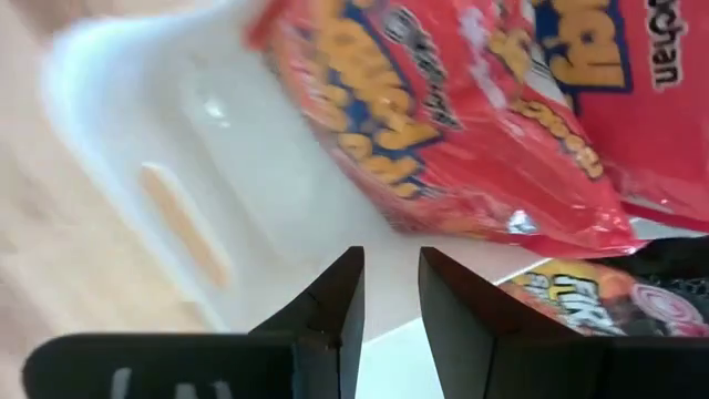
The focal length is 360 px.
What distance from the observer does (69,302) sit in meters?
0.207

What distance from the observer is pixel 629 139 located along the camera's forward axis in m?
0.105

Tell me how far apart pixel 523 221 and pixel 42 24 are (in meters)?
0.224

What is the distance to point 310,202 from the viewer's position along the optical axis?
0.665 feet

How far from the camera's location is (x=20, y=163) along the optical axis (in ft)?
0.587

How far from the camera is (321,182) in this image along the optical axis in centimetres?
20.0

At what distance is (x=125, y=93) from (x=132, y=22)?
33 mm

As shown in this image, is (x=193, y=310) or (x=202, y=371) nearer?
(x=202, y=371)

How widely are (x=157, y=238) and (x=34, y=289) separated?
7.7 centimetres

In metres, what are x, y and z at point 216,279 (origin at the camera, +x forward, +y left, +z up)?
(0.214, 0.085, -0.047)

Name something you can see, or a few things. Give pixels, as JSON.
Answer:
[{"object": "red packet", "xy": [444, 122]}]

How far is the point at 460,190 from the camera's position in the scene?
0.131m

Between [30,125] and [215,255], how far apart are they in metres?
0.110

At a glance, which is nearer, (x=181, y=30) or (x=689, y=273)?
(x=689, y=273)

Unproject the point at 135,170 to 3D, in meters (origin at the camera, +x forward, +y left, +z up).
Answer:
(0.187, 0.118, 0.017)

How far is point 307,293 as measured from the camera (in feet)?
0.241

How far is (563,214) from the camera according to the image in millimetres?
116

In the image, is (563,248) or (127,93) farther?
(127,93)
